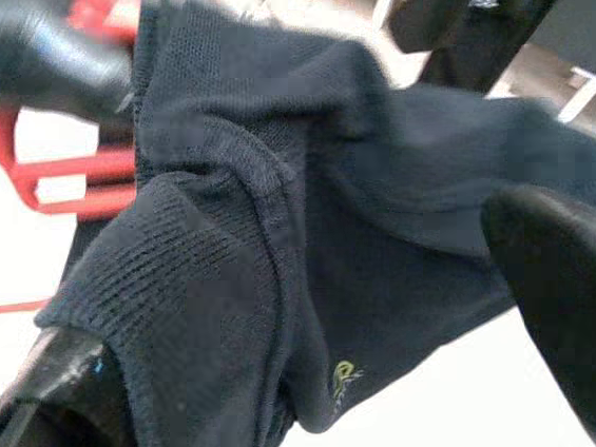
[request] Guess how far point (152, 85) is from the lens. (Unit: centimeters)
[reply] 9.3
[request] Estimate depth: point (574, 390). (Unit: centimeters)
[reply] 7.6
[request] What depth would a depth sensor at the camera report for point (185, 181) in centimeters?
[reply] 7.7
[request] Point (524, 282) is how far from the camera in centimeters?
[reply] 8.5
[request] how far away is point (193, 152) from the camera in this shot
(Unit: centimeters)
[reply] 8.2
